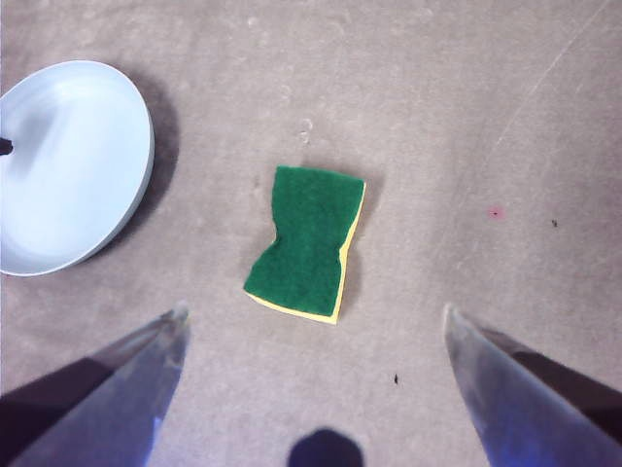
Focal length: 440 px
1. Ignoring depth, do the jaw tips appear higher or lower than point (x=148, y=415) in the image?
Higher
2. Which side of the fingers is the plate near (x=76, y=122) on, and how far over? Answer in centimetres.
Left: 22.7 centimetres
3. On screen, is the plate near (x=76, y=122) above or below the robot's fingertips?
Above
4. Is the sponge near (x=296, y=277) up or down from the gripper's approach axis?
Down
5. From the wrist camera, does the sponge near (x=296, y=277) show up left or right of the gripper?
Left
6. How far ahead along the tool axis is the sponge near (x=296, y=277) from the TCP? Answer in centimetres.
14.9 centimetres
